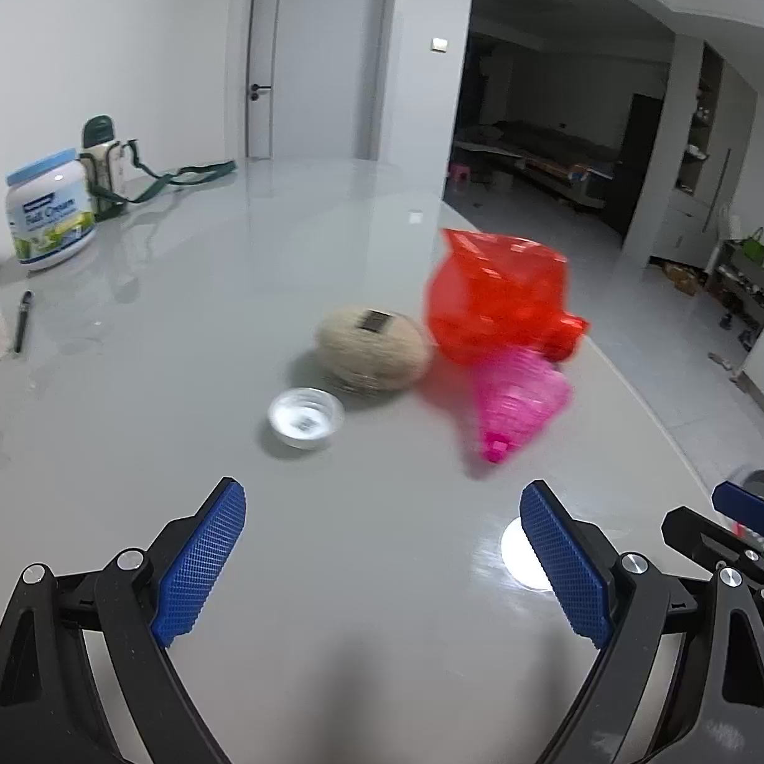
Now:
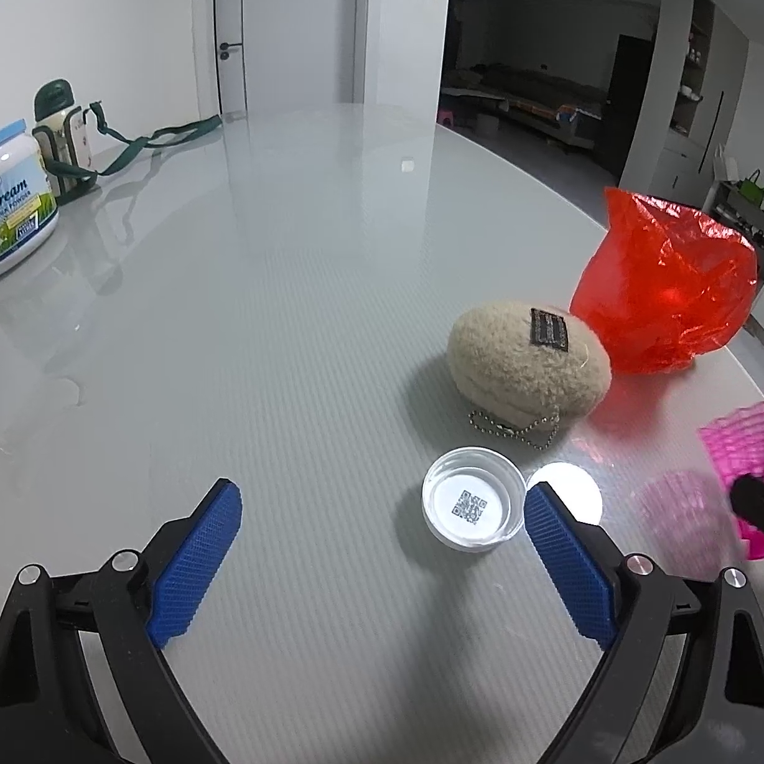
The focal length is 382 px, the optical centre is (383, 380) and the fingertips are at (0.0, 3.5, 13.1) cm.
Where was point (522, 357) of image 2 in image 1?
[347, 335]
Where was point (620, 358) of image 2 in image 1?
[455, 352]
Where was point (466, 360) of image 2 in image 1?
[319, 338]
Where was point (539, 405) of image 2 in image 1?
[357, 366]
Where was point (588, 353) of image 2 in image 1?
[400, 336]
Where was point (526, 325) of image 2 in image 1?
[358, 318]
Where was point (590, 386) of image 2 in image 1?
[393, 356]
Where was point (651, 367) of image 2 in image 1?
[477, 357]
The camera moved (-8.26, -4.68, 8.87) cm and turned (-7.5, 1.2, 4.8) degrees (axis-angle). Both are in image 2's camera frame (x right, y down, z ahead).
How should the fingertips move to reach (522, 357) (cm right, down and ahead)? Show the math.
In image 1: (347, 335)
Lens distortion: small
Corrected for the turn = (347, 335) rotated by (7.5, -1.2, -4.8) degrees = (332, 287)
Disparity in x = 332 - 522 = -190 px
Pixels from centre = 332 - 383 = -51 px
Depth = (focal length * move right - pixels from centre * move ahead) / disparity = (382 * (-8.26) - (-51) * 8.87) / (-190) = (-3155.32 - (-452.37)) / (-190) = -2702.95 / (-190) = 14.2 cm
Right of the camera: about 5.4 cm
Down from the camera: about -0.9 cm
Offset = (right, down, depth) - fingertips = (5.4, -0.9, 14.2) - (0.0, 3.5, 13.1) = (5.4, -4.4, 1.1) cm
If I closed now, would that point be between the fingertips? no
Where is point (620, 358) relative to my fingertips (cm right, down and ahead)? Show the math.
In image 1: (455, 352)
Lens distortion: too large to triangulate
Depth: about 17.0 cm
Right of the camera: about 12.2 cm
Down from the camera: about -1.1 cm
Offset = (right, down, depth) - fingertips = (12.2, -1.1, 17.0) - (0.0, 3.5, 13.1) = (12.2, -4.6, 3.9) cm
If I closed now, would that point be between the fingertips? no
